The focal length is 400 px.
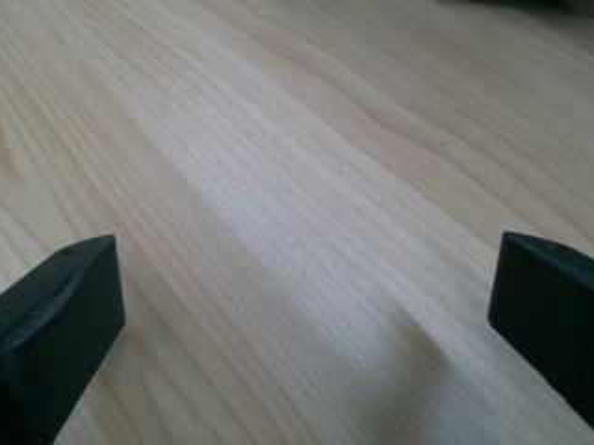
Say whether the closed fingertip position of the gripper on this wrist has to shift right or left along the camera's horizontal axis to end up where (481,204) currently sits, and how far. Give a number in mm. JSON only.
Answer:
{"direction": "right", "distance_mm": 65}

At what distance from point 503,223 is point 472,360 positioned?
0.051 m

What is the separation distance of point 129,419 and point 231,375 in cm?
2.7

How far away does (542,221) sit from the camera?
0.489ft

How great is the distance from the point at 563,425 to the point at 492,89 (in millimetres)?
133

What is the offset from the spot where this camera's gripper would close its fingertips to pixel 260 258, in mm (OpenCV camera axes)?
(-12, 5, 11)

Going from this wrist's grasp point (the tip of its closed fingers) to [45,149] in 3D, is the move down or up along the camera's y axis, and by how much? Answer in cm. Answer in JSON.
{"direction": "up", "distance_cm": 3.1}

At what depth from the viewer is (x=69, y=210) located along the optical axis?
12.2 centimetres

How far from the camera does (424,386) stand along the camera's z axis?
113 mm

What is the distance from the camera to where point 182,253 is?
0.397 feet

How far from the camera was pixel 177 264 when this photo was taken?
0.119 m

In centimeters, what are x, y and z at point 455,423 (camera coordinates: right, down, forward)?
(4.2, 5.4, 11.1)

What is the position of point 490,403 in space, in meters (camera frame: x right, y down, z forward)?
(0.053, 0.050, 0.114)

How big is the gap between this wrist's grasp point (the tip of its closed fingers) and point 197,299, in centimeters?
3.4

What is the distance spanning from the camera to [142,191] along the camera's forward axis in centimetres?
12.9

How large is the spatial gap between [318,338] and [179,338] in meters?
0.039

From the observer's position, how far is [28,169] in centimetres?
12.7

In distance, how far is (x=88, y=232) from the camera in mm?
119

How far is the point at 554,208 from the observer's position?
0.501 ft

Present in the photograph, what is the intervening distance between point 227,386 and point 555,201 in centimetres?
13.4

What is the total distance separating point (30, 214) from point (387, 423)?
0.121 metres

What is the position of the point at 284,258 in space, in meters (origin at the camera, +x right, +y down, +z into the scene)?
(-0.004, 0.011, 0.126)
